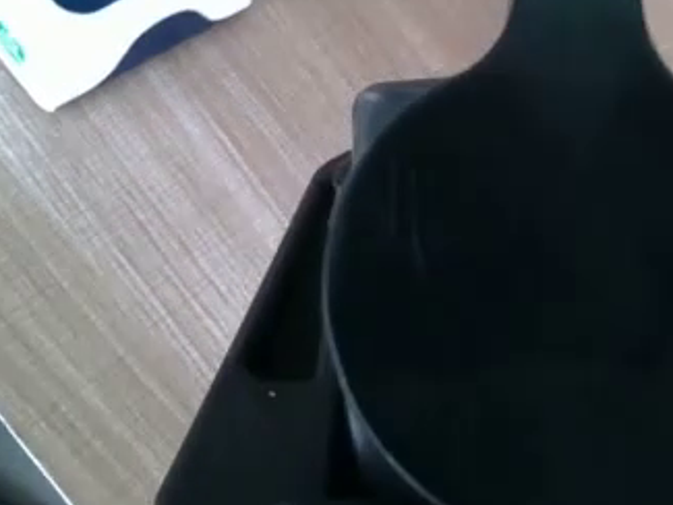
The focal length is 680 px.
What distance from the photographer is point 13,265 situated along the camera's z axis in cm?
28.5

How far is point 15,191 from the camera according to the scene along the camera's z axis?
0.290 meters

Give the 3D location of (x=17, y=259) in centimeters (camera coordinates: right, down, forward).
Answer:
(-12.6, 0.2, 28.5)

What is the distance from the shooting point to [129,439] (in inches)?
11.13

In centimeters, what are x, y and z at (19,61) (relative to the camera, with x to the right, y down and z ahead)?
(-13.0, -8.0, 28.9)

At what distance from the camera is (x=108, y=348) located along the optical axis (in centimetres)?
28.8

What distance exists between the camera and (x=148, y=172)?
0.306 metres

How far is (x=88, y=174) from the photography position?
0.299 metres

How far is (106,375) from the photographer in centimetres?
28.5

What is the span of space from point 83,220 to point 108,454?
0.095 metres

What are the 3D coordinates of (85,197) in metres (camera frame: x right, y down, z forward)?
(-0.105, -0.024, 0.297)

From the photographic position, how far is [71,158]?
298mm

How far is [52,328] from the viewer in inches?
11.18

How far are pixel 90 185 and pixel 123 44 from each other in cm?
6.1

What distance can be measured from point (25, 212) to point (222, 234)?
0.259ft
